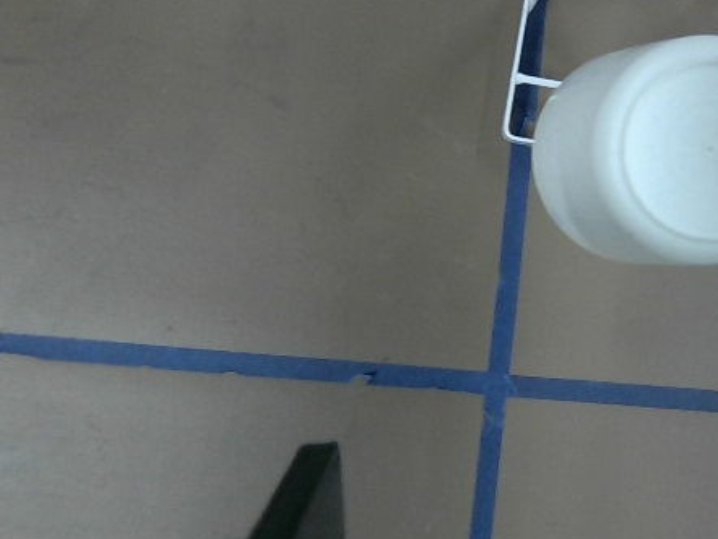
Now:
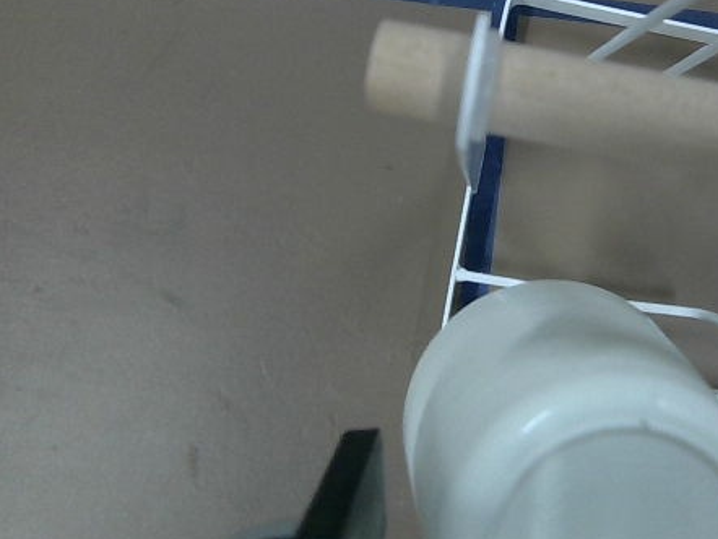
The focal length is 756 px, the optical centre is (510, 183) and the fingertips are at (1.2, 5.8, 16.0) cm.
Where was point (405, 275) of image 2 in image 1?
[471, 81]
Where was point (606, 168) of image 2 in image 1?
out of view
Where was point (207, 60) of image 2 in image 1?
out of view
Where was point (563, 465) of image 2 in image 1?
[668, 89]
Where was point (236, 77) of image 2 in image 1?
out of view
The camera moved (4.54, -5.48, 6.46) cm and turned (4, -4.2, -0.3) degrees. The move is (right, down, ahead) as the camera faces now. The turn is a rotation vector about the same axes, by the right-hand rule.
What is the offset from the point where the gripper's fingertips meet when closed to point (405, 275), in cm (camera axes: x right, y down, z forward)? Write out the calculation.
In image 1: (471, 81)
Lens distortion: small
Corrected for the turn = (471, 81) rotated by (-4, 4.2, 0.3) degrees = (527, 134)
Shift in y = 134 − 275 = -141 px
Pixels from centre = 134 − 183 = -49 px
Depth = (focal length × move down − pixels from centre × move ahead) ÷ shift = (756 × (-5.48) − (-49) × 6.46) ÷ (-141) = (-4142.88 − (-316.54)) ÷ (-141) = -3826.34 ÷ (-141) = 27.1 cm
Right of the camera = (x − centre x) × depth ÷ focal length = (405 − 510) × 27.1 ÷ 756 = -3.8 cm
Down from the camera = (y − centre y) × depth ÷ focal length = (275 − 183) × 27.1 ÷ 756 = 3.3 cm
From the fingertips = (right, down, depth) − fingertips = (-3.8, 3.3, 27.1) − (1.2, 5.8, 16.0) = (-5.0, -2.5, 11.1) cm
Would the fingertips close on that exact spot? no
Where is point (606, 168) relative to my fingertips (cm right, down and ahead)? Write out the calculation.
In image 1: out of view, so can't triangulate
Depth ≈ 27.8 cm
Right of the camera = (x − centre x) × depth ÷ focal length = (606 − 510) × 27.8 ÷ 756 = 3.5 cm
Down from the camera = (y − centre y) × depth ÷ focal length = (168 − 183) × 27.8 ÷ 756 = -0.6 cm
From the fingertips = (right, down, depth) − fingertips = (3.5, -0.6, 27.8) − (1.2, 5.8, 16.0) = (2.3, -6.4, 11.8) cm
Would the fingertips close on that exact spot? no
